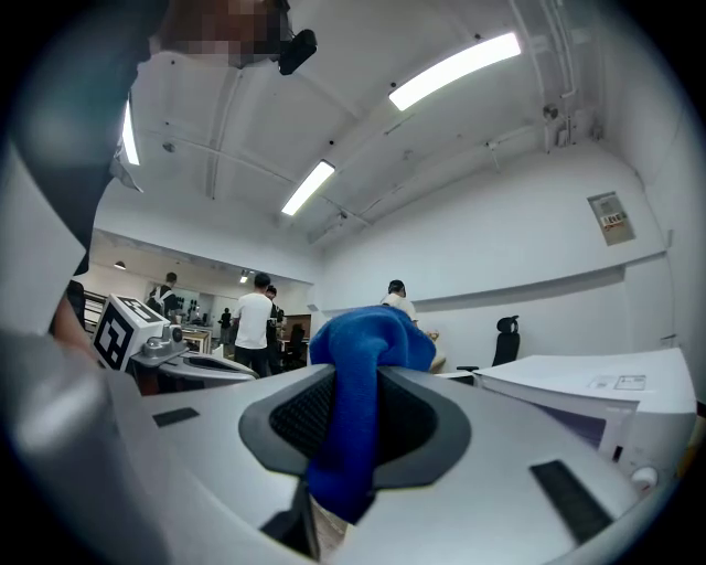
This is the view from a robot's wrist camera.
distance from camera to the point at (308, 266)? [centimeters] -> About 389.5 cm.
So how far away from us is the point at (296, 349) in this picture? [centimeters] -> About 365.4 cm.
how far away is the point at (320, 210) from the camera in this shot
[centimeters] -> About 310.8 cm.
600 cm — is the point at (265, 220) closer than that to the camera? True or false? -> True.
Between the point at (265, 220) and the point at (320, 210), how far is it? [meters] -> About 1.316 m.
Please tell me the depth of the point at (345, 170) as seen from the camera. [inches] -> About 85.2 in.
